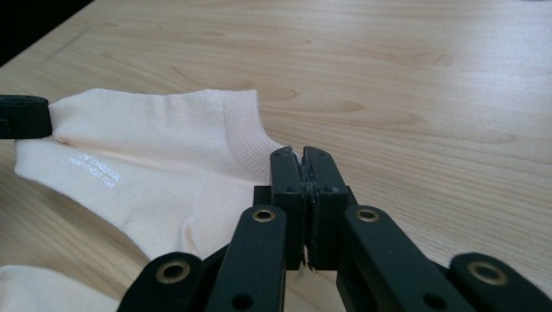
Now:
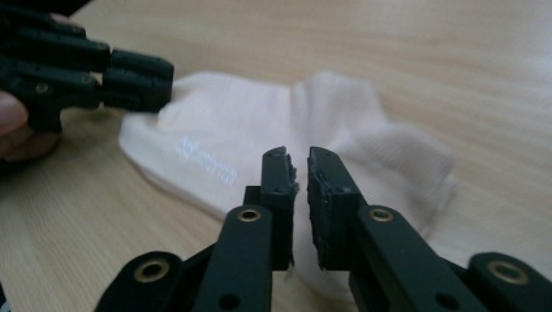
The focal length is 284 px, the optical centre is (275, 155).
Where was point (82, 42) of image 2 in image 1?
moved
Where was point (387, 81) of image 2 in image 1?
hidden
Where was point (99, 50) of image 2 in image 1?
moved
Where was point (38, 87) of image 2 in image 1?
out of view
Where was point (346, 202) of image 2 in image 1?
on the gripper
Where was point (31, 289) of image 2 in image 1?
out of view
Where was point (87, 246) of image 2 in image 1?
out of view
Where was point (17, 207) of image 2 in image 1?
out of view
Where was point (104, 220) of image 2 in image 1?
out of view
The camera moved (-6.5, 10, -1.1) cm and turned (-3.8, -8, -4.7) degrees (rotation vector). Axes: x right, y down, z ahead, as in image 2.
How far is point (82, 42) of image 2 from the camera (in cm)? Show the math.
Match in image 1: it moved, so can't triangulate
Depth by eye ≈ 18.1 cm
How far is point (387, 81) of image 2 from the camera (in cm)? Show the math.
Match in image 1: hidden, so can't triangulate
Depth by eye ≈ 15.4 cm
